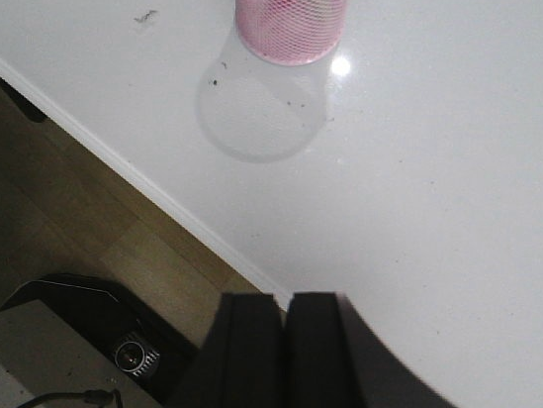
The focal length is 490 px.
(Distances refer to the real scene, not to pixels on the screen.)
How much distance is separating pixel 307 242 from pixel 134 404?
23.48 inches

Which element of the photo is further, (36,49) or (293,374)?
(36,49)

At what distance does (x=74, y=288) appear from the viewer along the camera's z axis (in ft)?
3.237

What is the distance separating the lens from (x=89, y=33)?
361 millimetres

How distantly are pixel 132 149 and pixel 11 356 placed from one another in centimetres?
50.1

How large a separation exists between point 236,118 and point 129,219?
84.2 centimetres

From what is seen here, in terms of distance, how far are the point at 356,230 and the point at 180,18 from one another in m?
0.204

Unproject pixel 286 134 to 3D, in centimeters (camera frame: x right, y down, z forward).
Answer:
(1.0, -4.9, 34.1)

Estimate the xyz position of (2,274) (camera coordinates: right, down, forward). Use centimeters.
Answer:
(-59.2, 15.6, 108.9)

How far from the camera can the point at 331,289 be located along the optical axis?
312mm

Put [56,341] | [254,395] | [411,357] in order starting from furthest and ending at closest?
1. [56,341]
2. [411,357]
3. [254,395]

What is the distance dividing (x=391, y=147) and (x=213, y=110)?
0.420ft

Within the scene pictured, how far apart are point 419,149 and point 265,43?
0.428 ft

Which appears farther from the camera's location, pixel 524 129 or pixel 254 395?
pixel 524 129

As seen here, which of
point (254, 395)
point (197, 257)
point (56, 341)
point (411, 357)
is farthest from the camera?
point (197, 257)

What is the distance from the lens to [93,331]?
0.951m

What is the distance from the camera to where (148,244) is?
1108 millimetres

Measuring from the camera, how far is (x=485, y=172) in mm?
336

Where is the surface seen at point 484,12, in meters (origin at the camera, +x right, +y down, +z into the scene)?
(0.162, -0.146, 0.372)

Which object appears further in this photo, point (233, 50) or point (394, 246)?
point (233, 50)

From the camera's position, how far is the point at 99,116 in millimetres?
343

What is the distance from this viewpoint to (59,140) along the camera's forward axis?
3.863 feet

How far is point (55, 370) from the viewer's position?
719 millimetres
